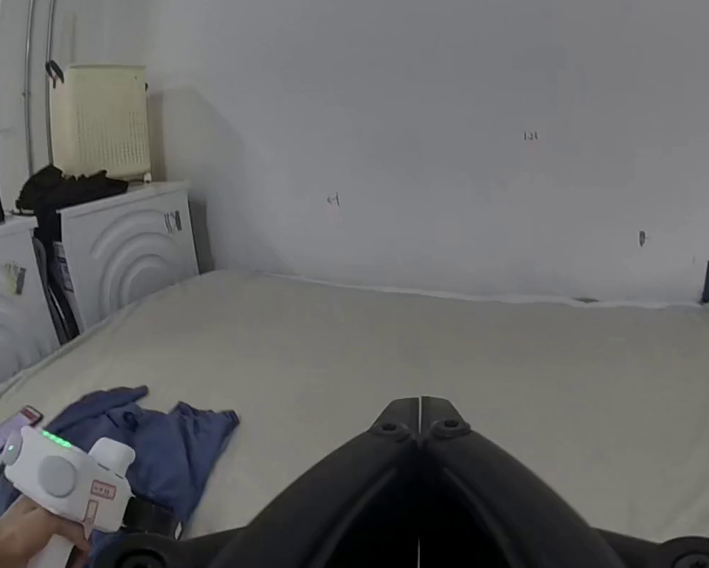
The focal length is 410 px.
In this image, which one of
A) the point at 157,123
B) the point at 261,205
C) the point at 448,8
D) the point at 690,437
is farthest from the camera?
the point at 157,123

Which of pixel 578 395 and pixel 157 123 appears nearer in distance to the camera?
pixel 578 395

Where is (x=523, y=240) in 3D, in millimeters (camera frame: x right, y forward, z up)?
(498, 1124, 123)

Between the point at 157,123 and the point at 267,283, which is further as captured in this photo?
the point at 157,123

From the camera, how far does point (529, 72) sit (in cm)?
95.0

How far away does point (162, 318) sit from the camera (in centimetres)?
109.6

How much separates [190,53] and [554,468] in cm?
186.2

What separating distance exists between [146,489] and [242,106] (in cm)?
133.4

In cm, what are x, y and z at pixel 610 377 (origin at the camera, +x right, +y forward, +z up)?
(48.6, 67.2, -19.6)

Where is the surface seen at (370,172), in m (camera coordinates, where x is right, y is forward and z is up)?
(0.046, 1.277, 0.359)

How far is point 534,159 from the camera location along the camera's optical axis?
103.0cm

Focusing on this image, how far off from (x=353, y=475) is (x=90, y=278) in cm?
137.1

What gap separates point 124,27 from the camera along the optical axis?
163.8cm

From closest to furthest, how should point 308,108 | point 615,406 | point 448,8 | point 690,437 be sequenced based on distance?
point 690,437
point 615,406
point 448,8
point 308,108

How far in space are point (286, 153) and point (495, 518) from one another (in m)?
1.456

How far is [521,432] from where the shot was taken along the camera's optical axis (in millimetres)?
589

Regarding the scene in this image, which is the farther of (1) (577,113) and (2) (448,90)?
(2) (448,90)

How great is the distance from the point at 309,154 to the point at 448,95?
527 millimetres

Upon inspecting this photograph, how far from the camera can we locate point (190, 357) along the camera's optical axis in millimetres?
898

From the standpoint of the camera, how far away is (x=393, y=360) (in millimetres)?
848

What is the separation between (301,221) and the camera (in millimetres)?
1465

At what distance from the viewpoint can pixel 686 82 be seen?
0.748 metres

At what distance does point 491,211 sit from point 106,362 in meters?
1.118
